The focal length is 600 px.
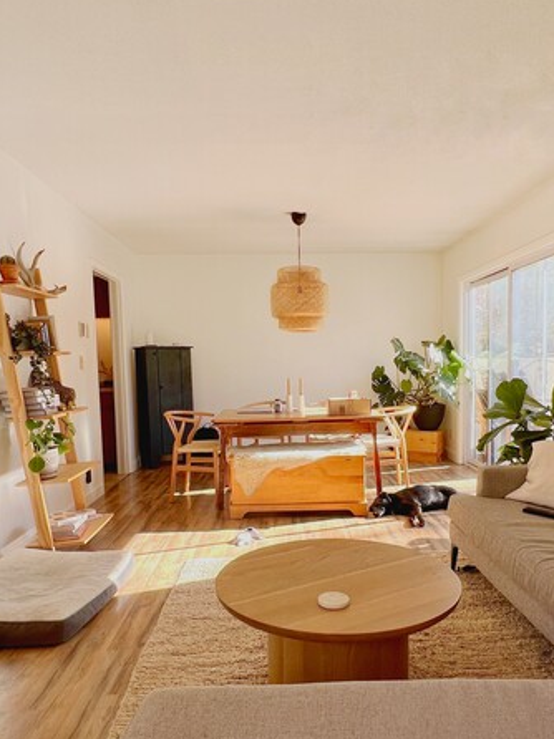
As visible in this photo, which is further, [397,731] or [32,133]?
[32,133]

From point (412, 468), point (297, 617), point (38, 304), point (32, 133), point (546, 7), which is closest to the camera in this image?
point (297, 617)

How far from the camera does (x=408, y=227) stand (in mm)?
5881

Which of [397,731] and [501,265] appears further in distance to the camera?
[501,265]

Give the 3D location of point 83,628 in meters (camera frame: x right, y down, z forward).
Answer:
(-0.86, 1.17, 2.65)

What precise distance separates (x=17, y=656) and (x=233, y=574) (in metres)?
1.12

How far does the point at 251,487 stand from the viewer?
450 centimetres

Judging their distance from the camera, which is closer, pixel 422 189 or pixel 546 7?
pixel 546 7

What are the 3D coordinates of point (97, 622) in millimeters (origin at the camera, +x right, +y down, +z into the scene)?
(-820, 1174, 2722)

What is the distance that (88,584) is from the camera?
2965 millimetres

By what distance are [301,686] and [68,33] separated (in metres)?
2.44

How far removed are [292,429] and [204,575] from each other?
5.10ft

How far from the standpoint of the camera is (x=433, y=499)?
14.9ft

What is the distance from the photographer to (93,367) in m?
5.22

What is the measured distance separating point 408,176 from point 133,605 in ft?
10.7

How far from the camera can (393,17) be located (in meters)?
2.29

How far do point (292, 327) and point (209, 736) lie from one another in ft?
13.5

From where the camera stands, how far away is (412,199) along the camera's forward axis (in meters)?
4.84

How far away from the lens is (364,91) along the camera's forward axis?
115 inches

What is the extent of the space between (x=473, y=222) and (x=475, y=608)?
401 cm

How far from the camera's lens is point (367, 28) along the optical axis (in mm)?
2375

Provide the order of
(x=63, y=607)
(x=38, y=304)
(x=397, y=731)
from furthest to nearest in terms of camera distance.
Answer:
(x=38, y=304) → (x=63, y=607) → (x=397, y=731)

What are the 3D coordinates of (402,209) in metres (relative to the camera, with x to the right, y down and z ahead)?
(1.08, -1.34, 5.16)
